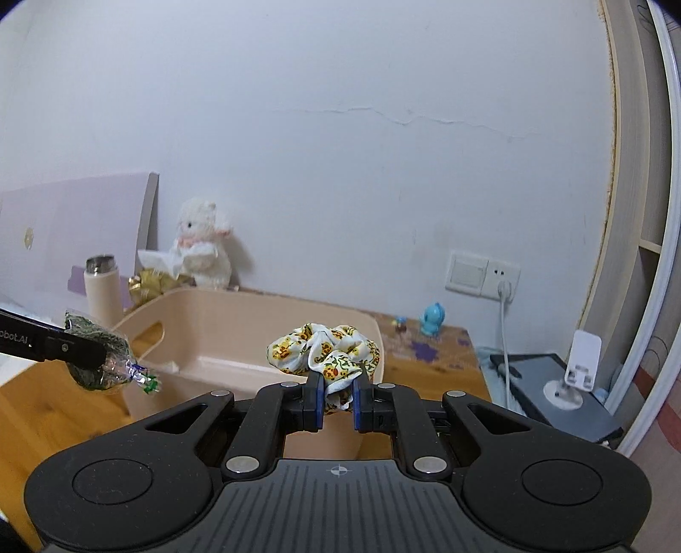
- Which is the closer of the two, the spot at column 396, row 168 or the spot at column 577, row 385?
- the spot at column 577, row 385
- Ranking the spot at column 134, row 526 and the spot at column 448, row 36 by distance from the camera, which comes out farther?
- the spot at column 448, row 36
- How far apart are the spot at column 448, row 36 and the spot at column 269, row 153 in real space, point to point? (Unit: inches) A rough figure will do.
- approx. 20 in
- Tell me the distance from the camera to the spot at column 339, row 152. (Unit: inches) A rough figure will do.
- approx. 25 in
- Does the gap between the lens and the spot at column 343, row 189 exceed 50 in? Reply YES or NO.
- NO
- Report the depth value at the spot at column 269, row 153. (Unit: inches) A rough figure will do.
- approx. 26 in
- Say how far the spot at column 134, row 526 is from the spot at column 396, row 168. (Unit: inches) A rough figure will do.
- approx. 27 in
